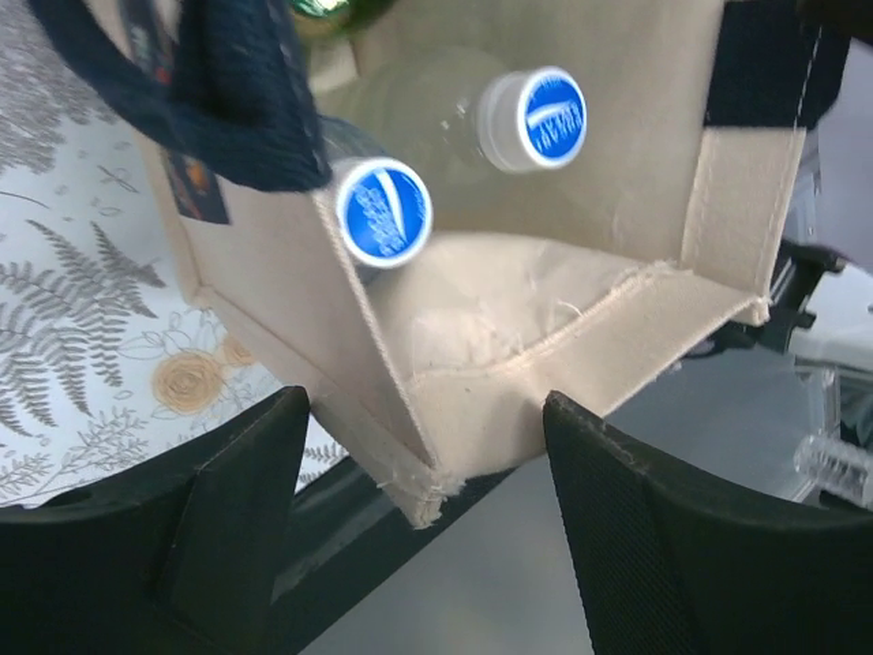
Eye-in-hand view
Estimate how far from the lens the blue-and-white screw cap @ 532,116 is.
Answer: 16.1 cm
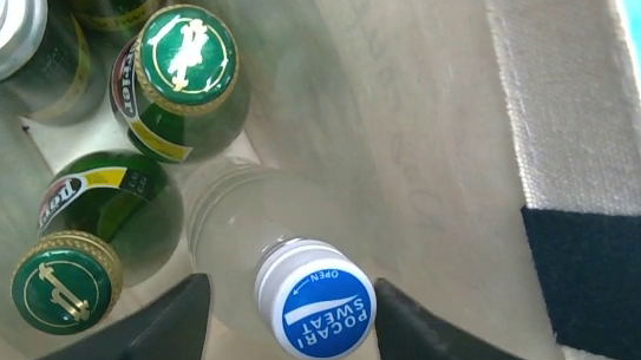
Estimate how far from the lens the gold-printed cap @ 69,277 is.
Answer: 12.3 cm
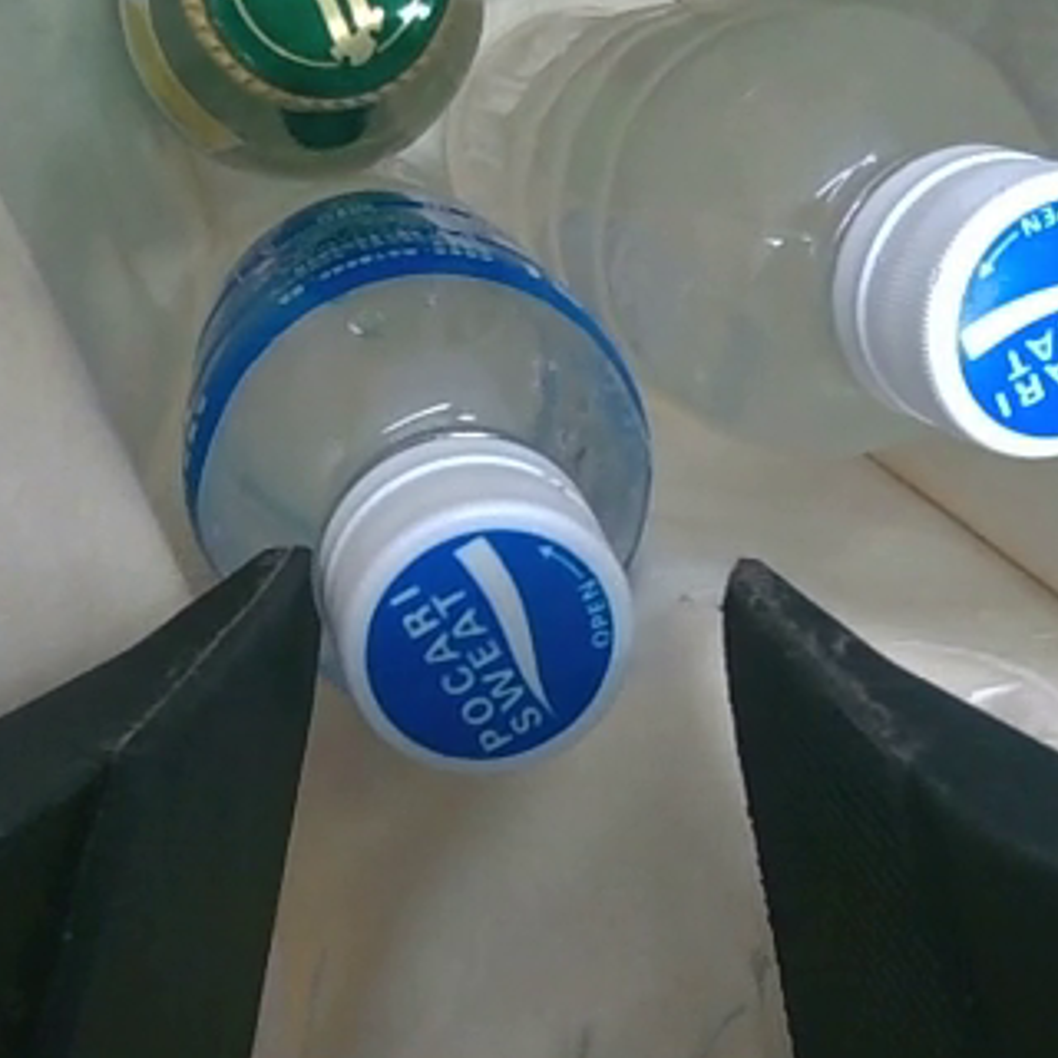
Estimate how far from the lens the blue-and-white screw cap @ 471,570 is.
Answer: 12.5 cm
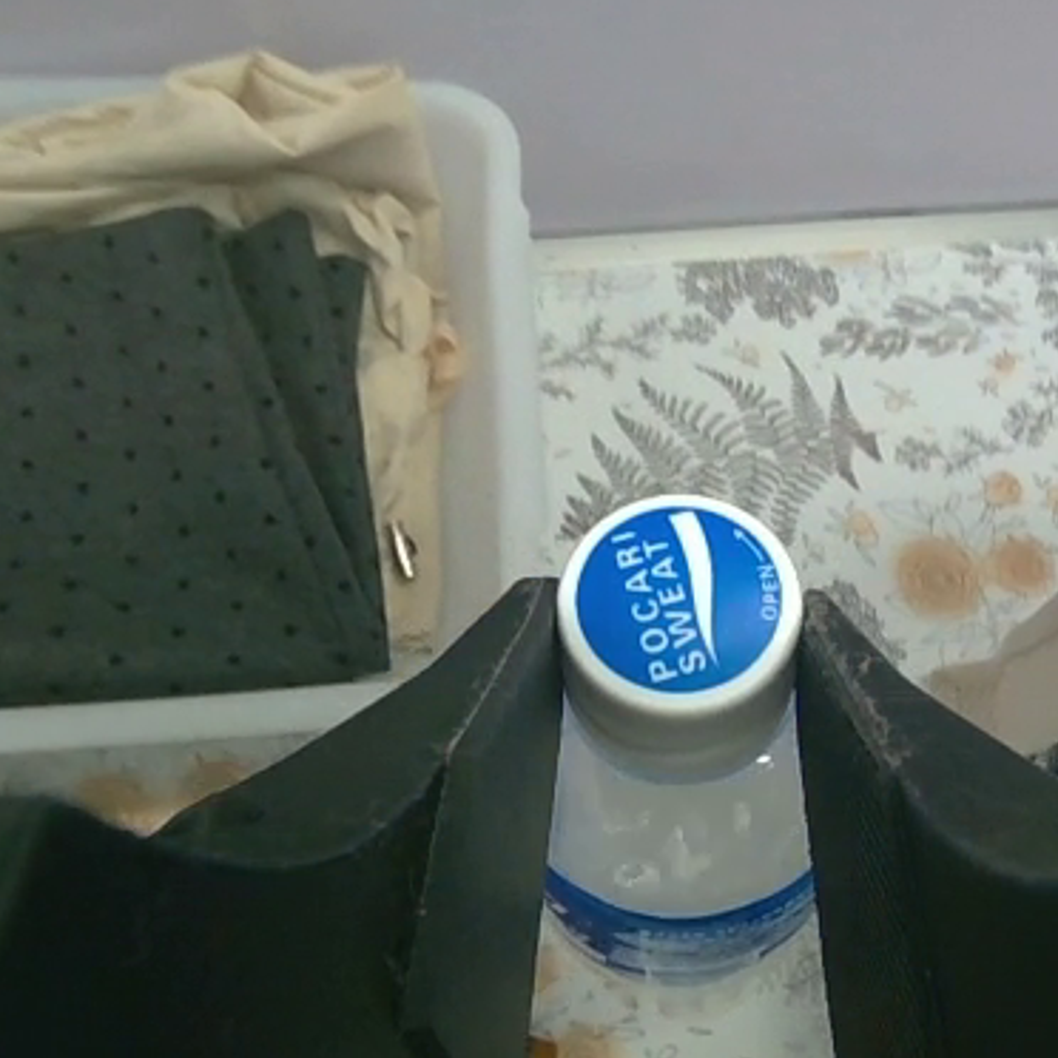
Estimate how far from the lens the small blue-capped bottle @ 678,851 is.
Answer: 14.3 cm
